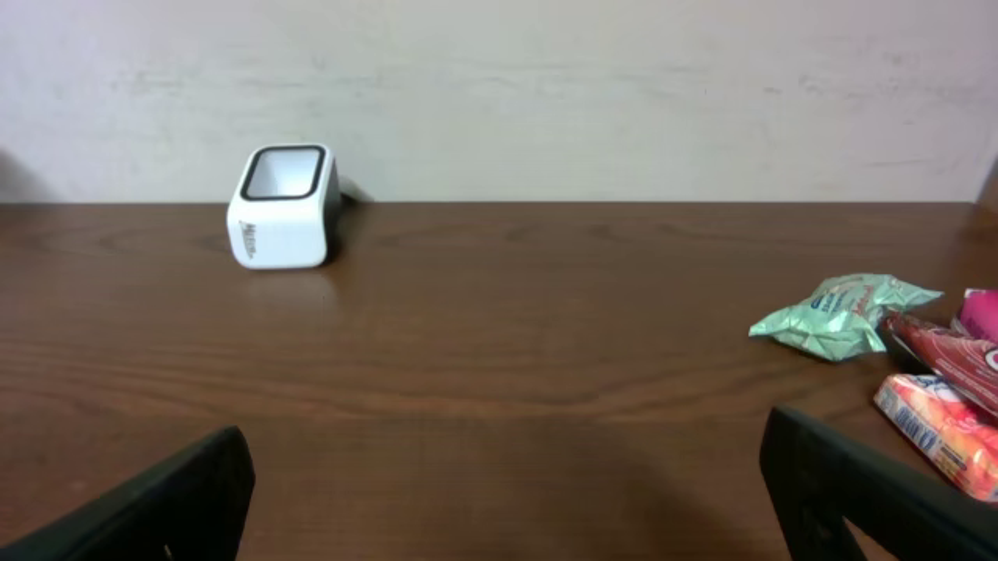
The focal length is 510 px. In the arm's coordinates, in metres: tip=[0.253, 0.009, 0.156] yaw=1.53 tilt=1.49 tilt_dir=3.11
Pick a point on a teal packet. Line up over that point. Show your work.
Teal packet: at (827, 326)
Where the gripper would land: below the image
Gap right in the image ≈ 0.225 m
Gap up in the image ≈ 0.223 m
Image right, in the arm's axes = (cos(yaw), sin(yaw)) = (cos(1.53), sin(1.53)) = (0.041, 0.999)
Image up, in the arm's axes = (-sin(yaw), cos(yaw)) = (-0.999, 0.041)
Move = gap right × image right + gap up × image up = 0.225 × (0.041, 0.999) + 0.223 × (-0.999, 0.041) = (-0.214, 0.234) m
New position = tip + move = (0.253, 0.009) + (-0.214, 0.234) = (0.039, 0.243) m
Length of the move = √((-0.214)² + 0.234²) = 0.317 m
Lined up to begin with (within 0.02 m)? 0.317 ≥ 0.02, so no
